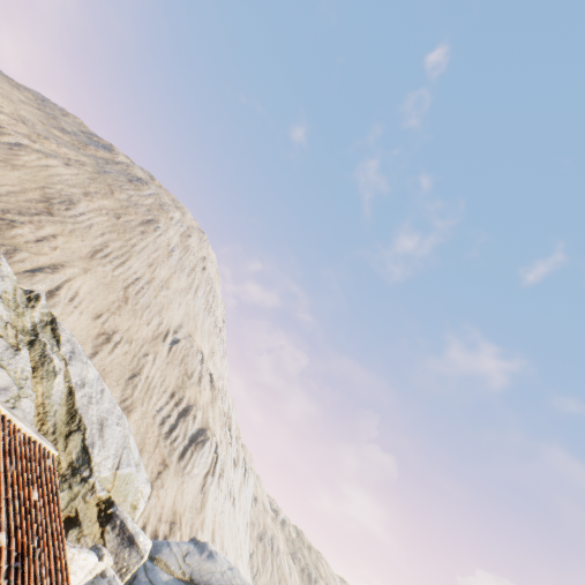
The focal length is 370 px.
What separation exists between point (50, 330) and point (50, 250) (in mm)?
25338

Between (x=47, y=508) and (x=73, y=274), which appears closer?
(x=47, y=508)

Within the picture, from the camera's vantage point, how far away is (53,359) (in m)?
14.7

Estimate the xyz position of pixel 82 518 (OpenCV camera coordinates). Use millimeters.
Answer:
(-7768, 8279, 12752)

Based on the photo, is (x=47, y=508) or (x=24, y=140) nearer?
(x=47, y=508)

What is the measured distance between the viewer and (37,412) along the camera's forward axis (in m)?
13.3

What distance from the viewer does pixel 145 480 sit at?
725 inches

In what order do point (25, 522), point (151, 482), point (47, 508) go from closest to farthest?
point (25, 522)
point (47, 508)
point (151, 482)

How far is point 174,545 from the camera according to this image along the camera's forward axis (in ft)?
55.5

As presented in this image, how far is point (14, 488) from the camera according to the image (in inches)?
239

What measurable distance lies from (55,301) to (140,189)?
39.0m

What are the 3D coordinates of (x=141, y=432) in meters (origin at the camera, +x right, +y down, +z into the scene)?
(-15.03, 13.69, 34.73)

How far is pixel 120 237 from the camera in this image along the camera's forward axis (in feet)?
167

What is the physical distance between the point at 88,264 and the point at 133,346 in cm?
1075

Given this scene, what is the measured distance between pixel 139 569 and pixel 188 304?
174ft

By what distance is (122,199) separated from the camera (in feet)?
193

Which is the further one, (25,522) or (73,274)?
(73,274)

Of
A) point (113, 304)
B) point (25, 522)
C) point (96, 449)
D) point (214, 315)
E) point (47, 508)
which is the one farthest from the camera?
point (214, 315)

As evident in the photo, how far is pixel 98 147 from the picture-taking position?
6988cm

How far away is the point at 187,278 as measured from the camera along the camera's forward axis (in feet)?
221

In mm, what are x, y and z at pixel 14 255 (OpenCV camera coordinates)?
(-24398, -3150, 30860)

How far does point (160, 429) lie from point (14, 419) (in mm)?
33704

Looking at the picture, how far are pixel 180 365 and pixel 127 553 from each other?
1496 inches
